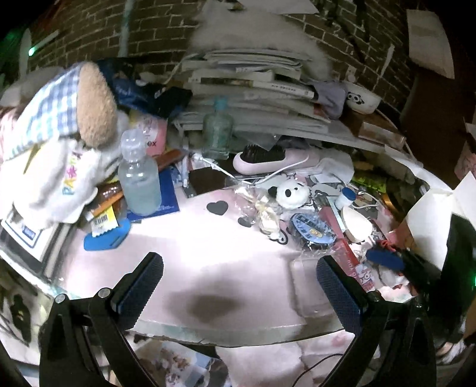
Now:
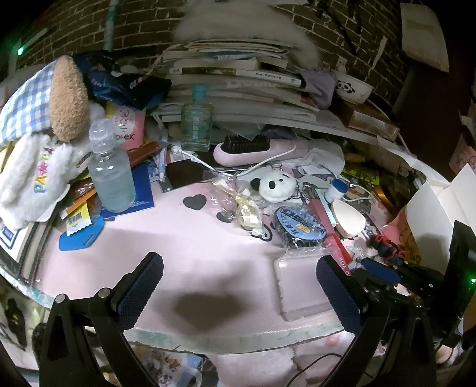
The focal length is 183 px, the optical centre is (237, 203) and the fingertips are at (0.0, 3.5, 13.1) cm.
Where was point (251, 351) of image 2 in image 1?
[268, 343]
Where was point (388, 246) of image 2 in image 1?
[392, 251]
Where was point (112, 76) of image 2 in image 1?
[136, 85]
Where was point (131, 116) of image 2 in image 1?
[155, 124]
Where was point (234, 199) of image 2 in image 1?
[254, 206]
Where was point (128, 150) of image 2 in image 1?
[152, 157]
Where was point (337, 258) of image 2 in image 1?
[344, 260]
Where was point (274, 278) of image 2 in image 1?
[290, 277]
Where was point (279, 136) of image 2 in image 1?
[293, 146]
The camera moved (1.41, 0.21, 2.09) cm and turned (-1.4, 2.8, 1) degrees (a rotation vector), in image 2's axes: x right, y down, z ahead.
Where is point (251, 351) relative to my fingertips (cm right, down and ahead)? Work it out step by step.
Match in image 1: (268, 343)
Lens distortion: too large to triangulate
Estimated depth: about 12.5 cm
Right of the camera: about 1.2 cm
Down from the camera: about 13.4 cm
From the fingertips = (right, down, depth) - fingertips = (1.2, 13.4, 12.5) - (0.0, 3.5, 13.1) = (1.2, 9.9, -0.6) cm
If I closed now, would that point be between the fingertips? no
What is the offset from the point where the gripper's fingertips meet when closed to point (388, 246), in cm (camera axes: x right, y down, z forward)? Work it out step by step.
Match in image 1: (392, 251)
Lens distortion: too large to triangulate
Estimated depth: about 18.3 cm
Right of the camera: about 20.6 cm
Down from the camera: about 6.0 cm
From the fingertips = (right, down, depth) - fingertips = (20.6, 6.0, 18.3) - (0.0, 3.5, 13.1) = (20.6, 2.5, 5.2) cm
If I closed now, would that point be between the fingertips? no
